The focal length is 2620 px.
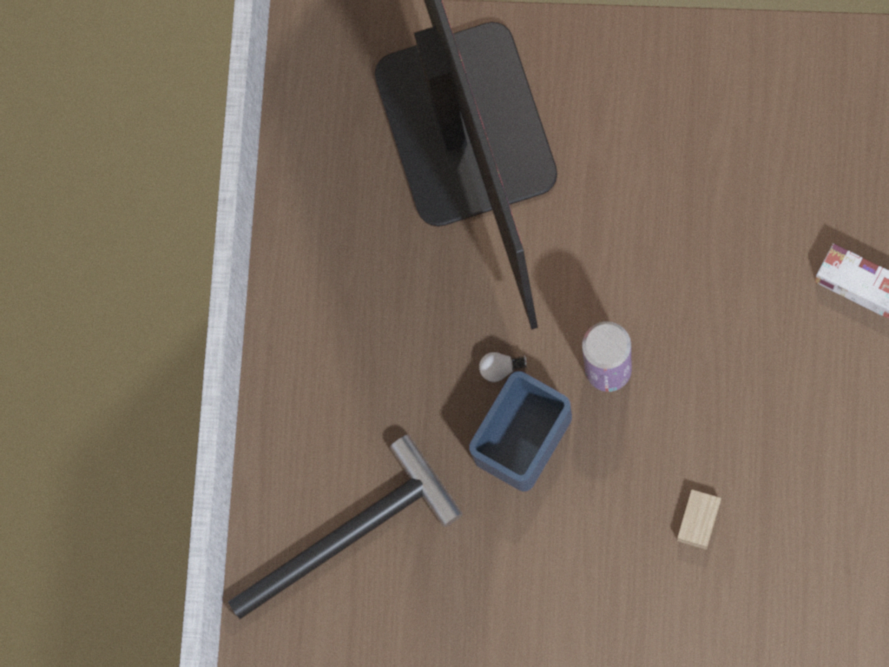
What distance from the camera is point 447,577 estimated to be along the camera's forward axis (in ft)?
9.73

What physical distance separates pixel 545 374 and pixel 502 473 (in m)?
0.15

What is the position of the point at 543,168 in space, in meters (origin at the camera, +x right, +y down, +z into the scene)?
(0.115, -0.191, 3.053)

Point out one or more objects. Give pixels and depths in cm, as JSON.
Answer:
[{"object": "bin", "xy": [521, 431], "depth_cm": 299.4}, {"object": "can", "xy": [607, 356], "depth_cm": 287.1}]

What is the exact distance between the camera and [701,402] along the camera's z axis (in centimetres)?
298.8

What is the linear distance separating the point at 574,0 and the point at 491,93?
1011 mm

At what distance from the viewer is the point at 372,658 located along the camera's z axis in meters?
2.95

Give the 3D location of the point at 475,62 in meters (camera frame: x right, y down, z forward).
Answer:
(0.036, -0.318, 3.087)

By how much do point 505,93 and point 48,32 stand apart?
4.114 feet

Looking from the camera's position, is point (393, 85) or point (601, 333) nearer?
point (601, 333)

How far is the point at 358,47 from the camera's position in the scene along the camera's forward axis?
3.11 meters

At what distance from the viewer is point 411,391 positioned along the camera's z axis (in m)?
3.02

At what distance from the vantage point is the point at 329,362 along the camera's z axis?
3031mm

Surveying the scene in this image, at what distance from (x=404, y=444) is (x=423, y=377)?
8.9cm

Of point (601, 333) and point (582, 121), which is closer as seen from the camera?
point (601, 333)

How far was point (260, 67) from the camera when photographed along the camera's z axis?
3.08 m

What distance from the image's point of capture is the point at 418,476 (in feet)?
9.74
